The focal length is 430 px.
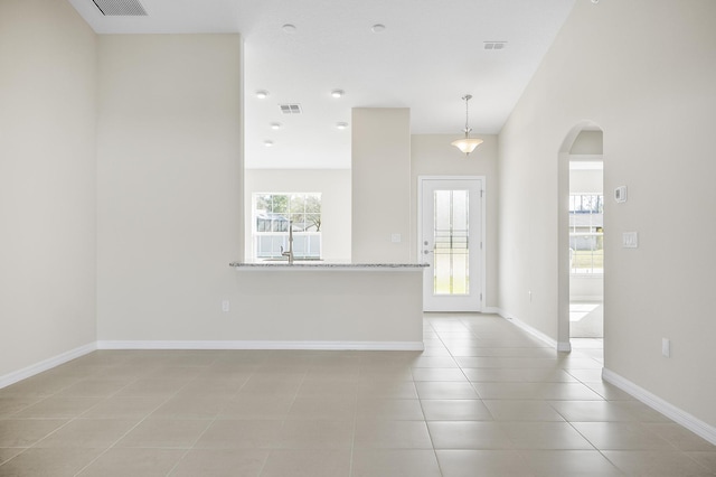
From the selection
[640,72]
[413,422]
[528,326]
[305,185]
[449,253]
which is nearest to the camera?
[413,422]

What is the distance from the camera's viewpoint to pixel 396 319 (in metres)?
4.32

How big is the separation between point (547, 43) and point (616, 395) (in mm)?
3548

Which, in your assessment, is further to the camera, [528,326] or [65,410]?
[528,326]

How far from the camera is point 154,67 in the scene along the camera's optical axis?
4387 millimetres

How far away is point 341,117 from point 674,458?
5.33 metres

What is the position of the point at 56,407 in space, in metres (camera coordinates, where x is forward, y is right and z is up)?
(2.83, -1.99, -1.11)

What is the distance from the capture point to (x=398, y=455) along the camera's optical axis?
221cm

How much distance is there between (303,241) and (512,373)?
262 inches

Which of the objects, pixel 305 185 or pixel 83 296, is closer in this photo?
pixel 83 296

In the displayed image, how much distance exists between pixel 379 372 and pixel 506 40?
360cm

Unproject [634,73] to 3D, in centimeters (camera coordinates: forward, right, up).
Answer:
(313, 202, 120)

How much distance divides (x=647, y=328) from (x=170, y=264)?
4167 mm

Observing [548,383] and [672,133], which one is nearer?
[672,133]

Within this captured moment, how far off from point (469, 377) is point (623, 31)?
2.93 meters

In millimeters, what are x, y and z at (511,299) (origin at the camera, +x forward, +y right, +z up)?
(6102, 2188, -867)

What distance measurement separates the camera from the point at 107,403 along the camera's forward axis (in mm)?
2889

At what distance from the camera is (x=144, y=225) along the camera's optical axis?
4.35 meters

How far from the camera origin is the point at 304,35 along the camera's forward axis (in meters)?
4.39

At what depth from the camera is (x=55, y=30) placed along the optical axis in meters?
3.78

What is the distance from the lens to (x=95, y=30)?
4312mm

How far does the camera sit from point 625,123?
3.25m

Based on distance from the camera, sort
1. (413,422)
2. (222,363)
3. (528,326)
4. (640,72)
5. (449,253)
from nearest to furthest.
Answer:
1. (413,422)
2. (640,72)
3. (222,363)
4. (528,326)
5. (449,253)
